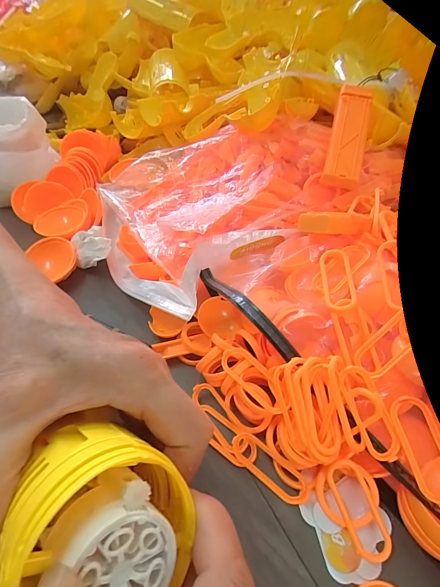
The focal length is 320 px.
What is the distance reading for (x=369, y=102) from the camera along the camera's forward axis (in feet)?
1.01

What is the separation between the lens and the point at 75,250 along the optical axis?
33.5 centimetres

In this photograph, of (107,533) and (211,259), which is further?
(211,259)

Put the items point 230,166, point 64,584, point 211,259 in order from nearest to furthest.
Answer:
point 64,584 < point 211,259 < point 230,166

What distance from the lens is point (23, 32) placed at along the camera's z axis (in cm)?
53.8

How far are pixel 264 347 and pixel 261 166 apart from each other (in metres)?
0.18

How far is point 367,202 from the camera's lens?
29.4 centimetres

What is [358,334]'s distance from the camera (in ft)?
0.68

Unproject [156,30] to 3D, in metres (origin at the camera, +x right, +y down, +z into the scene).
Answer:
(-0.102, -0.419, 0.515)

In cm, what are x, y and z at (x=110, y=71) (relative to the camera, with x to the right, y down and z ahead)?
(-16.8, -33.9, 49.2)

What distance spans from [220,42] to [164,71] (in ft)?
0.33

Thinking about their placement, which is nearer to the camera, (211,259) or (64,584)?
(64,584)

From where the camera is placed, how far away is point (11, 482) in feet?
0.33

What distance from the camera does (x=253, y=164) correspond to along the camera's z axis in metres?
0.32

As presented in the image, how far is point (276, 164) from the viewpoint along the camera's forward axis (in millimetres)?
317

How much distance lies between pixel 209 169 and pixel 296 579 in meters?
0.33

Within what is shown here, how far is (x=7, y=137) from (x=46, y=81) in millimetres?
299

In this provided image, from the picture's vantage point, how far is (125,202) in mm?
341

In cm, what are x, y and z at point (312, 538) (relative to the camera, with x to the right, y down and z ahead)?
(5.4, 14.3, 18.8)

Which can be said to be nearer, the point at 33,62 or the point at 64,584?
the point at 64,584

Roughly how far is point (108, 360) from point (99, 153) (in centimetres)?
37.4

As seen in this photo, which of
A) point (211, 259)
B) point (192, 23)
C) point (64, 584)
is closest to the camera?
point (64, 584)

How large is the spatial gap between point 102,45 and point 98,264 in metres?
0.45
